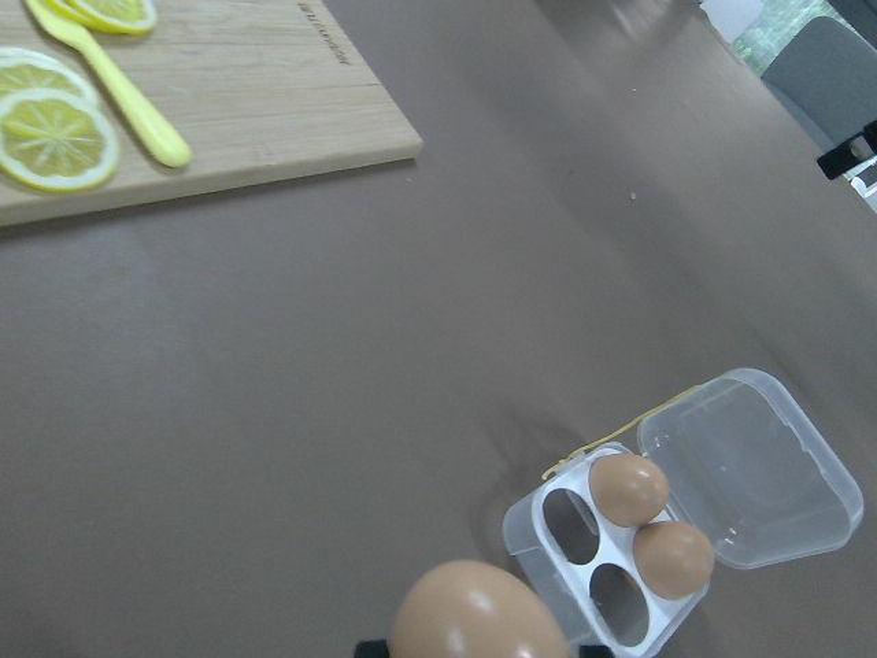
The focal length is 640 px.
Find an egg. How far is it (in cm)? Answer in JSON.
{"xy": [467, 609], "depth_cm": 14.8}
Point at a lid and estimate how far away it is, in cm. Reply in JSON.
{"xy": [809, 496], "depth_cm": 33.3}
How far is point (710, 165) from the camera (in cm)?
83.1
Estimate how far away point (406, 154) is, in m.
0.498
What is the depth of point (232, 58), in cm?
43.8
